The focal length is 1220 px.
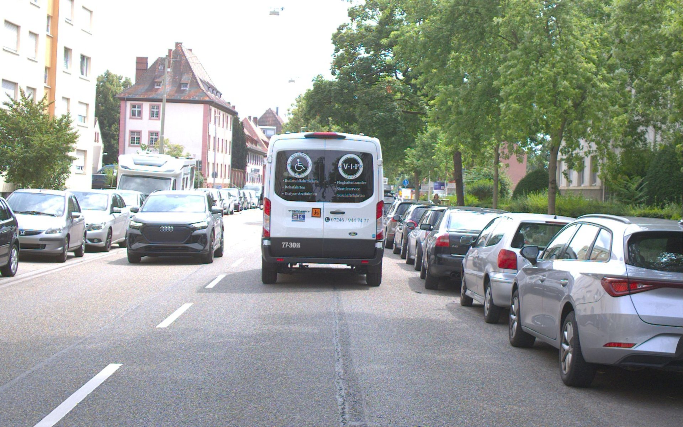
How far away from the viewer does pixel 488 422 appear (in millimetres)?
8336

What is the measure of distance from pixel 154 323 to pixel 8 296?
189 inches

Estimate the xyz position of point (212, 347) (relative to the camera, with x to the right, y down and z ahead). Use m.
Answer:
(-1.26, 1.38, 12.18)

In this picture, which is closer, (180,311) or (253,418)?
(253,418)

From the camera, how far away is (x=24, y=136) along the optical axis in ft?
168

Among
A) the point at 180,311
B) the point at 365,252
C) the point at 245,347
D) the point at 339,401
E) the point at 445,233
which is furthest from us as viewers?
the point at 445,233

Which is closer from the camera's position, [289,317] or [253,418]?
[253,418]

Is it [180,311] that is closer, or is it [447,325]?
[447,325]

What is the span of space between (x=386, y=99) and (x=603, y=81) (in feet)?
83.3

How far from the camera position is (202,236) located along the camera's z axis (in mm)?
26922

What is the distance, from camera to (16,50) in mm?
57108

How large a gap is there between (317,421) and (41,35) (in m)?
55.5

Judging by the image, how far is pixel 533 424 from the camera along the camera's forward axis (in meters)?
8.31

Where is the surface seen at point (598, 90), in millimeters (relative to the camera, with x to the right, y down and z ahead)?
(7092, -3227, 33347)

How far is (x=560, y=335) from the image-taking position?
10.9 m

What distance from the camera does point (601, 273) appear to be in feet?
32.5

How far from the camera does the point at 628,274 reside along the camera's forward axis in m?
9.50

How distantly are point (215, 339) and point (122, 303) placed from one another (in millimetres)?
4895

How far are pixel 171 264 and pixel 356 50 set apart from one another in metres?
35.3

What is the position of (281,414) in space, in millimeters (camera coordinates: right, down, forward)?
(-401, 1408, 8424)

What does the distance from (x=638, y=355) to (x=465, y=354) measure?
314cm

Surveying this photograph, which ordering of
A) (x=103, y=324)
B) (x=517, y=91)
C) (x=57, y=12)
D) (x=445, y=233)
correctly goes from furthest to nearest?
(x=57, y=12) → (x=517, y=91) → (x=445, y=233) → (x=103, y=324)

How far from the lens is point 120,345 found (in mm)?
12202
